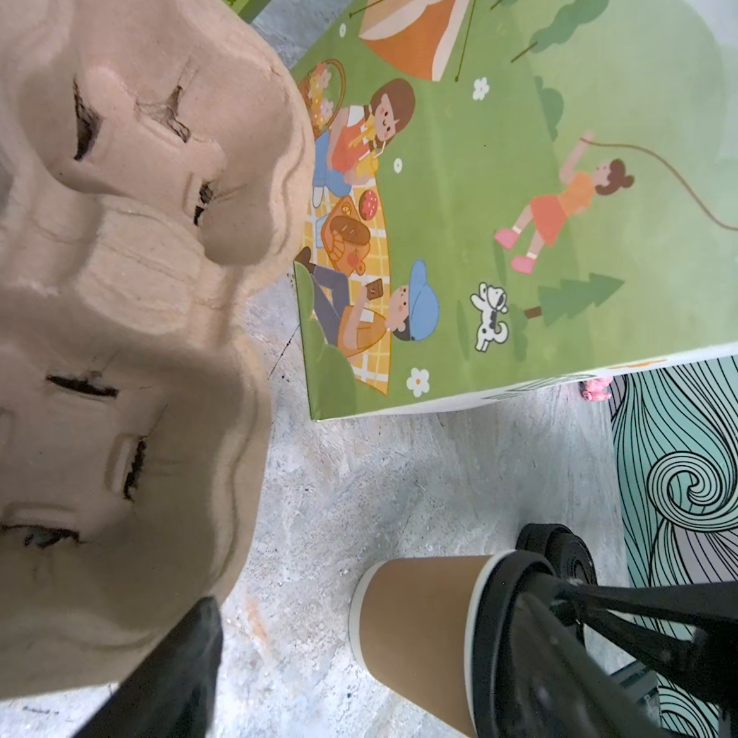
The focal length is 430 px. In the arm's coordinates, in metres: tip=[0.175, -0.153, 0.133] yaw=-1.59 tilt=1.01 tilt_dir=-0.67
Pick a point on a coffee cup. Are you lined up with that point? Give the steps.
Coffee cup: pixel (416, 642)
Where the gripper would land if lowered vertically: (230, 581)
Error right in the image ≈ 0.112 m
Error up in the image ≈ -0.041 m
Image right, in the arm's axes = (cos(yaw), sin(yaw)) = (cos(-1.59), sin(-1.59)) = (-0.019, -1.000)
Image up, in the arm's axes = (-sin(yaw), cos(yaw)) = (1.000, -0.019)
Move = error right · image right + error up · image up = 0.112 · (-0.019, -1.000) + (-0.041) · (1.000, -0.019) = (-0.043, -0.111) m
Goal = tip + move = (0.175, -0.153) + (-0.043, -0.111) = (0.132, -0.264) m
Length of the move = √((-0.043)² + (-0.111)²) = 0.119 m
Lined up (within 0.02 m)? 0.119 ≥ 0.02, so no
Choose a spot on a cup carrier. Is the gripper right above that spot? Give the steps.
Cup carrier: pixel (33, 386)
Where the gripper would land if lowered vertically: (230, 581)
Error right in the image ≈ -0.055 m
Error up in the image ≈ 0.057 m
Image right, in the arm's axes = (cos(yaw), sin(yaw)) = (cos(-1.59), sin(-1.59)) = (-0.019, -1.000)
Image up, in the arm's axes = (-sin(yaw), cos(yaw)) = (1.000, -0.019)
Move = error right · image right + error up · image up = -0.055 · (-0.019, -1.000) + 0.057 · (1.000, -0.019) = (0.058, 0.054) m
Goal = tip + move = (0.175, -0.153) + (0.058, 0.054) = (0.233, -0.099) m
Length of the move = √(0.058² + 0.054²) = 0.079 m
Lined up (within 0.02 m)? 0.079 ≥ 0.02, so no
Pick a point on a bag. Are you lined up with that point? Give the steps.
Bag: pixel (589, 197)
Where the gripper would land if lowered vertically: (230, 581)
Error right in the image ≈ 0.081 m
Error up in the image ≈ 0.123 m
Image right, in the arm's axes = (cos(yaw), sin(yaw)) = (cos(-1.59), sin(-1.59)) = (-0.019, -1.000)
Image up, in the arm's axes = (-sin(yaw), cos(yaw)) = (1.000, -0.019)
Move = error right · image right + error up · image up = 0.081 · (-0.019, -1.000) + 0.123 · (1.000, -0.019) = (0.121, -0.083) m
Goal = tip + move = (0.175, -0.153) + (0.121, -0.083) = (0.296, -0.236) m
Length of the move = √(0.121² + (-0.083)²) = 0.147 m
Lined up (within 0.02 m)? 0.147 ≥ 0.02, so no
